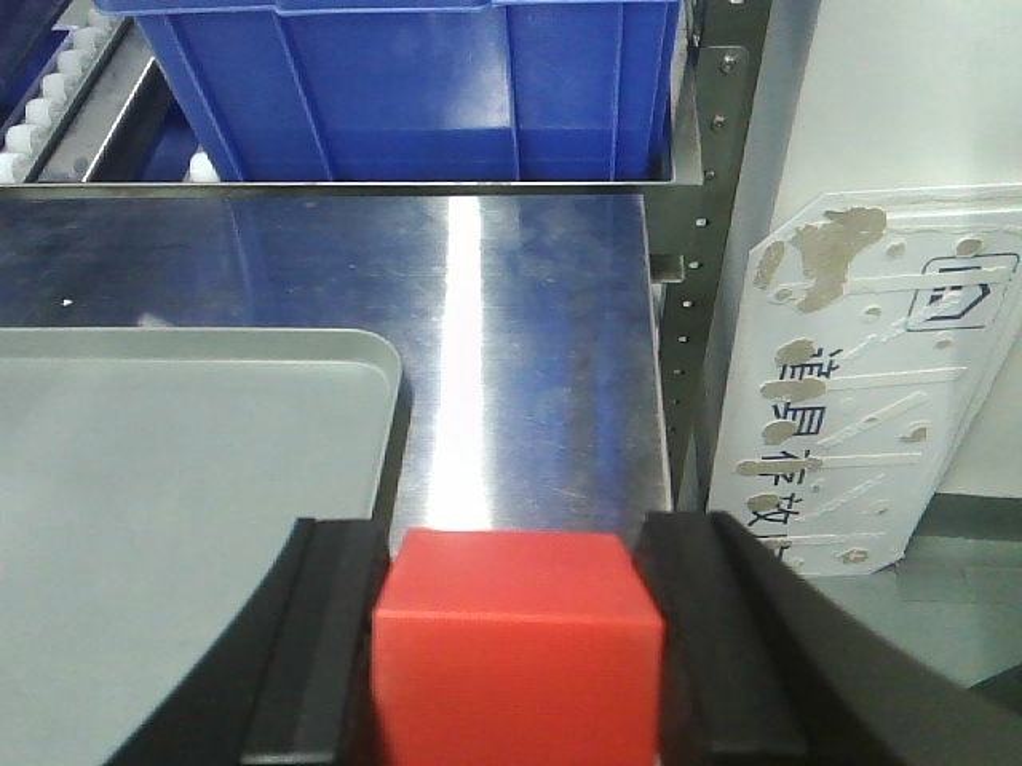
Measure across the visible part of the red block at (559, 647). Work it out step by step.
Real size ≈ 3.2 cm
Endpoints: (372, 647), (663, 647)
Apparent size = 663 − 372 = 291 px
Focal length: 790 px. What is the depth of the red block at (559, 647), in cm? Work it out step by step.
Distance = focal length × real size ÷ apparent size = 790 × 3.2 ÷ 291 = 8.7 cm
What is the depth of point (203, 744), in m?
0.070
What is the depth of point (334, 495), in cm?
33.9
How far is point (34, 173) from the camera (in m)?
0.532
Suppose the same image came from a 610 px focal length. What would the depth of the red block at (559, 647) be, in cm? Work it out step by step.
Distance = focal length × real size ÷ apparent size = 610 × 3.2 ÷ 291 = 6.7 cm
